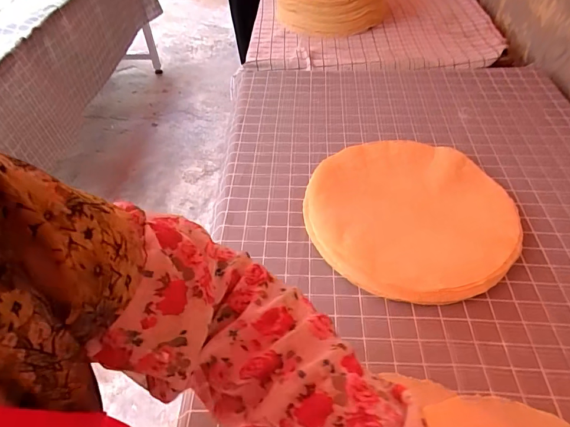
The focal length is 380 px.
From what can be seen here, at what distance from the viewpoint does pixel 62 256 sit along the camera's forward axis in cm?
17.4

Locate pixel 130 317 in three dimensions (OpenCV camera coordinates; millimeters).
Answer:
(-87, 58, 212)

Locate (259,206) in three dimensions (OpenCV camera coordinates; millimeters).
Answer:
(-48, -13, 719)

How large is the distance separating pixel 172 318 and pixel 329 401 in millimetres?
104

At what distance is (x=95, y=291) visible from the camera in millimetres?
193

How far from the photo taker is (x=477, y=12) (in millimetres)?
1251

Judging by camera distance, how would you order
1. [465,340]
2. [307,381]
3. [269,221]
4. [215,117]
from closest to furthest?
[307,381], [465,340], [269,221], [215,117]

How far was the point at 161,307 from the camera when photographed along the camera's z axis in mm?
220

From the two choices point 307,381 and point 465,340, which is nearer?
point 307,381

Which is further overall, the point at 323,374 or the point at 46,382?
the point at 323,374

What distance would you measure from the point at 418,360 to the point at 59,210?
49.6cm

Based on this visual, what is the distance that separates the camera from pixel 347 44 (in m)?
1.16

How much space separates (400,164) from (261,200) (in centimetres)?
28.9

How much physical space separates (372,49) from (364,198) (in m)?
0.66

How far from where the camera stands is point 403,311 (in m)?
0.57

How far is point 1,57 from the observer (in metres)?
1.30

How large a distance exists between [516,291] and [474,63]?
73.7 centimetres

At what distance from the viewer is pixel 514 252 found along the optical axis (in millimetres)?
600

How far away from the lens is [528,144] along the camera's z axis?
0.83m

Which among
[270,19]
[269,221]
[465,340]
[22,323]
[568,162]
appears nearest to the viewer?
[22,323]

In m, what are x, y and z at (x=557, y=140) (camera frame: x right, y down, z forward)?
(0.605, -0.162, 0.839)

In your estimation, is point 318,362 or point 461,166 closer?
point 318,362

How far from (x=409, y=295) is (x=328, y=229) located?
0.549ft
